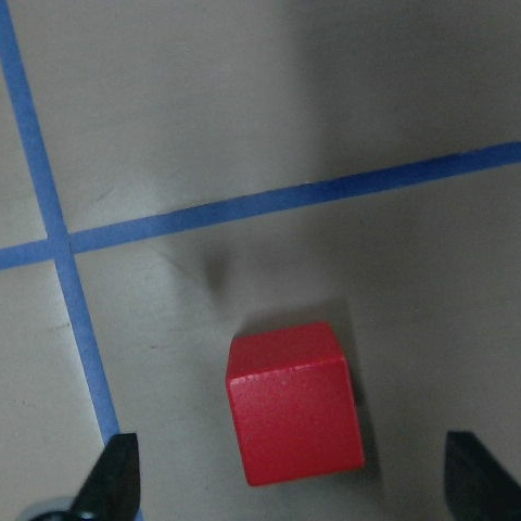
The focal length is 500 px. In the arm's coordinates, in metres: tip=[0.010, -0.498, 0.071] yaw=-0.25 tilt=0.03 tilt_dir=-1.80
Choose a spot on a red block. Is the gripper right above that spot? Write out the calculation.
Red block: pixel (289, 379)
Spot straight below the gripper: (289, 395)
Error right in the image ≈ 0.000 m
Error up in the image ≈ 0.006 m
Image right, in the arm's axes = (cos(yaw), sin(yaw)) = (cos(-0.25), sin(-0.25)) = (0.969, -0.247)
Image up, in the arm's axes = (-sin(yaw), cos(yaw)) = (0.247, 0.969)
Move = error right × image right + error up × image up = 0.000 × (0.969, -0.247) + 0.006 × (0.247, 0.969) = (0.001, 0.006) m
New position = tip + move = (0.010, -0.498) + (0.001, 0.006) = (0.011, -0.492) m
Length of the move = √(0.001² + 0.006²) = 0.006 m
Lined up (within 0.02 m)? 0.006 < 0.02, so yes
